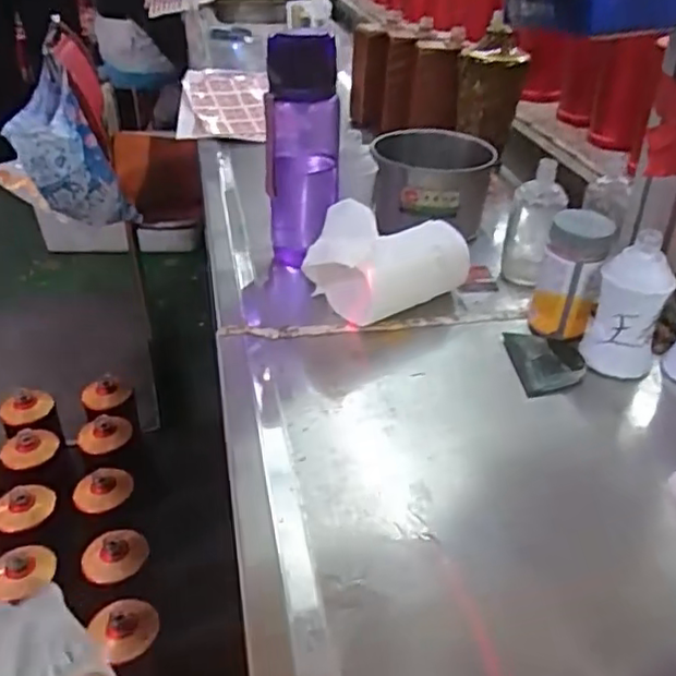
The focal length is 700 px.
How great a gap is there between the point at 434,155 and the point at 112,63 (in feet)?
6.459

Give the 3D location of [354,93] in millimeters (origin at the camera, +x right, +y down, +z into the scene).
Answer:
(29, -418, 1188)

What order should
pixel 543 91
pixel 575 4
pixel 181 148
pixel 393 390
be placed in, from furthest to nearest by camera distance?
1. pixel 181 148
2. pixel 543 91
3. pixel 393 390
4. pixel 575 4

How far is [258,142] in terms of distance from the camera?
1071mm

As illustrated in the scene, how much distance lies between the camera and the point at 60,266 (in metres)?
2.210

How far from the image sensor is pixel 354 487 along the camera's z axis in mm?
468

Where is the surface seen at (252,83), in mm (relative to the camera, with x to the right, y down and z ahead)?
(-143, -424, 1159)

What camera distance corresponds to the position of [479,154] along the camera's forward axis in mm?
828

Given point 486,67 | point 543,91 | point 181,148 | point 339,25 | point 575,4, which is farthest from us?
point 339,25

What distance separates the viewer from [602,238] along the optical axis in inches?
22.85

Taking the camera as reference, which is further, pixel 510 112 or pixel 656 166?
pixel 510 112

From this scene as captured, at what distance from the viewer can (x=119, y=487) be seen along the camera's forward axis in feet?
3.450

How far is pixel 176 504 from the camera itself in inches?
47.26

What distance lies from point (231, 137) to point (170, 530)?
2.105 feet

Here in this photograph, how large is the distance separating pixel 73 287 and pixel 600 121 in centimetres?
160.6

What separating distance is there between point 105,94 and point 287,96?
1298 mm

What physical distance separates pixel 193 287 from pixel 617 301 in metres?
1.588

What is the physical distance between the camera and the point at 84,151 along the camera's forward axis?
1.323 metres

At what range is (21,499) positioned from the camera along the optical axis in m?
0.996

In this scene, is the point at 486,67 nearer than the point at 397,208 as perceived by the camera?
No

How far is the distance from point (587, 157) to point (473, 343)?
52.9 cm

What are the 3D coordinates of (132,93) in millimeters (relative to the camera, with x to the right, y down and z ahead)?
(-755, -899, 2552)

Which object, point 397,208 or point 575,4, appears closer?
point 575,4
